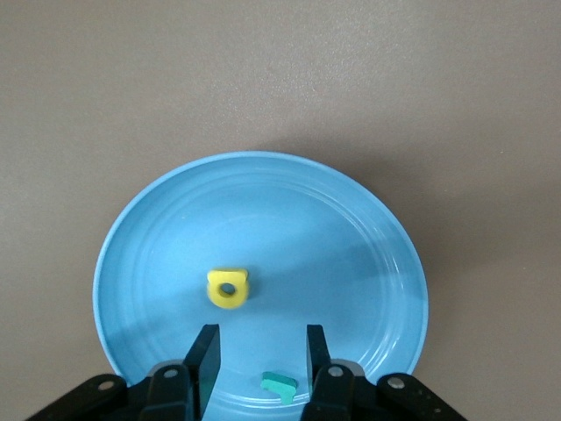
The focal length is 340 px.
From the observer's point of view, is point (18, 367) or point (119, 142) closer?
point (119, 142)

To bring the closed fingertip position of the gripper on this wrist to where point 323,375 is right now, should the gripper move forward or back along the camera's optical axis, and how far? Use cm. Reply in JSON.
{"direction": "back", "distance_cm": 5.0}

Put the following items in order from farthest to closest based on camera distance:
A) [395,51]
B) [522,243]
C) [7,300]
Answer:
[7,300], [522,243], [395,51]

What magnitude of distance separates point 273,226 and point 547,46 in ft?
0.586

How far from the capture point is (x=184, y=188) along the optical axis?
0.193 metres

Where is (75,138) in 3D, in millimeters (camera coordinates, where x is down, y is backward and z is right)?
(-46, -205, -126)

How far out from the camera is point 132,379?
8.52 inches

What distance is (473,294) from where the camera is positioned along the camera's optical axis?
0.217 metres

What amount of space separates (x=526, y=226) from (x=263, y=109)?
17.4cm

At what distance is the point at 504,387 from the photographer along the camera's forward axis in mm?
233

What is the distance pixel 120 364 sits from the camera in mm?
212

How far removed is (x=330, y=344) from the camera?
0.222 m

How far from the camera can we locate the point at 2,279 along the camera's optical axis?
9.07 inches

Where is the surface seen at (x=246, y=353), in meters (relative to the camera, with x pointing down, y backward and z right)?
(0.094, -0.227, -0.024)

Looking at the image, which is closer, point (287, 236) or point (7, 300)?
point (287, 236)

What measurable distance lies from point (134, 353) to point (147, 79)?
0.558 ft

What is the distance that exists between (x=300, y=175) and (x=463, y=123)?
9.8 cm

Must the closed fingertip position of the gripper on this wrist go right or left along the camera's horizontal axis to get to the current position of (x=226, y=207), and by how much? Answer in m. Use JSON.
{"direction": "left", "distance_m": 0.023}

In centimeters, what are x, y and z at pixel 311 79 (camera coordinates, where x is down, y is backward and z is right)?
(-7.6, -19.1, 1.6)

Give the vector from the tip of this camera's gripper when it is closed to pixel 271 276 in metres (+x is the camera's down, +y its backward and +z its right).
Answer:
(-0.023, -0.049, 0.003)

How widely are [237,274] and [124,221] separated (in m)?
0.072

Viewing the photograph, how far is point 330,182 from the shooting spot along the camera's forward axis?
0.186 meters

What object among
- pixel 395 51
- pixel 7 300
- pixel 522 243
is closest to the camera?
pixel 395 51

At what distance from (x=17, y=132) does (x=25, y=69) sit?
37mm

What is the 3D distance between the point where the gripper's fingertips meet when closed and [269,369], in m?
0.078

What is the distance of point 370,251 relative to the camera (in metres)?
0.202

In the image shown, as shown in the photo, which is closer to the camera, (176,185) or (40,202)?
(176,185)
